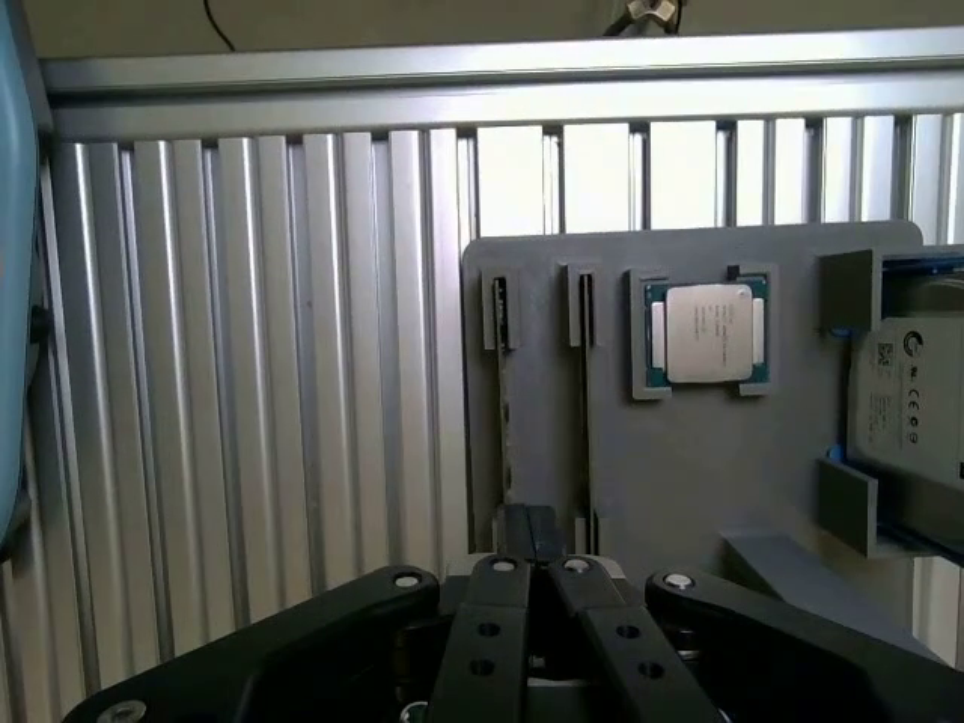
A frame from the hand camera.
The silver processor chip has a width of 0.037m.
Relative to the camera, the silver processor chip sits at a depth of 0.257m.
